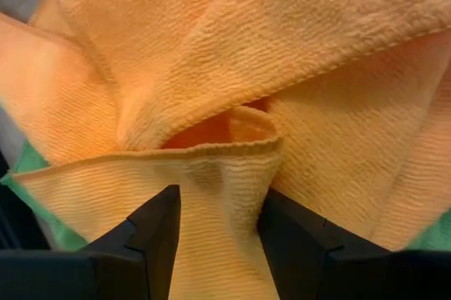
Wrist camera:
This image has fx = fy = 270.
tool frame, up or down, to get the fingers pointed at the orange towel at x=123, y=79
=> To aim directly at the orange towel at x=123, y=79, the end effector must shift, in its own frame, up.
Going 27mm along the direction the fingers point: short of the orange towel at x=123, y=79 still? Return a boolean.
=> true
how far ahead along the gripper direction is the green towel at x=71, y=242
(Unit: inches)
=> It's 2.5in.
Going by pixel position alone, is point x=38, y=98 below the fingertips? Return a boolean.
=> False.
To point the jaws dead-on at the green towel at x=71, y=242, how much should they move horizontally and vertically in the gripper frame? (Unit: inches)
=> The alignment correction needed for the green towel at x=71, y=242 in the gripper frame is 4.0in to the left and 2.8in down.
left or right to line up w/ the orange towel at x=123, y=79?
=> Looks like left.
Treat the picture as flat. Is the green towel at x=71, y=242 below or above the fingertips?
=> In the picture, the green towel at x=71, y=242 is below the fingertips.
